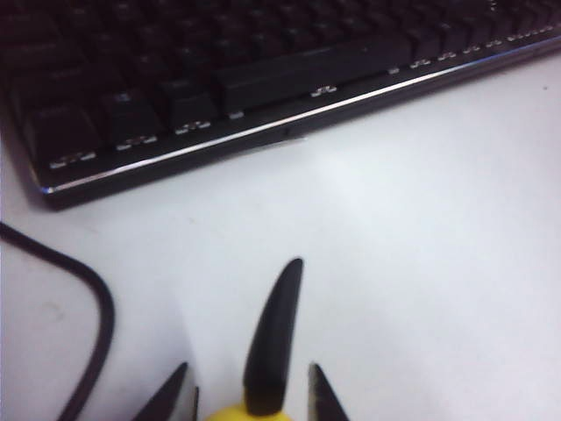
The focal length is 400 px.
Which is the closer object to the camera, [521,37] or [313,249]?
[313,249]

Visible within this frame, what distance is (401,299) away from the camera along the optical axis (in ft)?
0.517

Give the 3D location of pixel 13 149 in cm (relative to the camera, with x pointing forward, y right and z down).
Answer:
(16.6, -11.4, -2.6)

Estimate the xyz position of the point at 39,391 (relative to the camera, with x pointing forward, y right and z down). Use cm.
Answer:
(11.5, -7.2, 5.2)

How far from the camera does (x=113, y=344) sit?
0.418ft

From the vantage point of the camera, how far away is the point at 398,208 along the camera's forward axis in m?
0.189

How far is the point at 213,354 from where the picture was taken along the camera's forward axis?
0.131m

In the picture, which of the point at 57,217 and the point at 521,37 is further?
the point at 521,37

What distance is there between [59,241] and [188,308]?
5.4cm

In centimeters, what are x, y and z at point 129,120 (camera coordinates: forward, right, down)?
(15.0, -6.0, -3.4)

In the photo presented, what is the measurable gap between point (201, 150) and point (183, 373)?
0.334ft

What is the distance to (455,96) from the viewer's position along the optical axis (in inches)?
10.34

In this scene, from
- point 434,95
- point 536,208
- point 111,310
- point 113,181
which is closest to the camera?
point 111,310

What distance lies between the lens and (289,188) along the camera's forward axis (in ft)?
0.602

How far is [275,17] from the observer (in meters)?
0.201

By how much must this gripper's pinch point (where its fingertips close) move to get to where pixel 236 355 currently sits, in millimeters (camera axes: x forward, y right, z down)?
(37, -8, 10)

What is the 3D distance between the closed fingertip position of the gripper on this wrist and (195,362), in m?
0.041

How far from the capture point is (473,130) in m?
0.243

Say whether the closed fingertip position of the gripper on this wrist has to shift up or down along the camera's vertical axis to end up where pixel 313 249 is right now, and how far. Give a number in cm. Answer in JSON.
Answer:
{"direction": "up", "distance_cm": 2.2}

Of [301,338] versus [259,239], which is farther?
[259,239]

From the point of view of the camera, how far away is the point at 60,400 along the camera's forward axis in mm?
115

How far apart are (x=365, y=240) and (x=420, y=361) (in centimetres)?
5.2

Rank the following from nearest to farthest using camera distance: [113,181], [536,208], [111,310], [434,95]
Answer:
[111,310] < [113,181] < [536,208] < [434,95]

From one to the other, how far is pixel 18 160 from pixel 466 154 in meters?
0.220

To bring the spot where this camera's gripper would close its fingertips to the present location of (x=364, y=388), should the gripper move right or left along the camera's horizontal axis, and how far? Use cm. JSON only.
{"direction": "right", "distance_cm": 3.5}

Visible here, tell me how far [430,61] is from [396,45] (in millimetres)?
31

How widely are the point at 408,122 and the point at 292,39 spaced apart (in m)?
0.086
